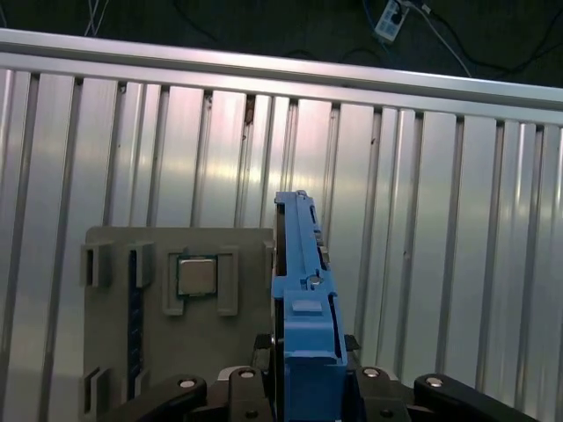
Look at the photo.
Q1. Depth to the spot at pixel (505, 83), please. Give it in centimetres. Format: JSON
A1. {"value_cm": 32.9}

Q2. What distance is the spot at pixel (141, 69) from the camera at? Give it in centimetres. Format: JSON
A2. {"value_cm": 32.2}

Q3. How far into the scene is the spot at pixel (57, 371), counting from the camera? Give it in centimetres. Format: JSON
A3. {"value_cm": 31.2}

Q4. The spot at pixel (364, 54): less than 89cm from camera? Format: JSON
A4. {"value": false}

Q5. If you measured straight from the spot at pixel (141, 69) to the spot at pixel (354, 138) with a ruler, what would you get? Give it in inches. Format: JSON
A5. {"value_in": 8.2}

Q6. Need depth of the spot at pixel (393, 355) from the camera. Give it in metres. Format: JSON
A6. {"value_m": 0.323}

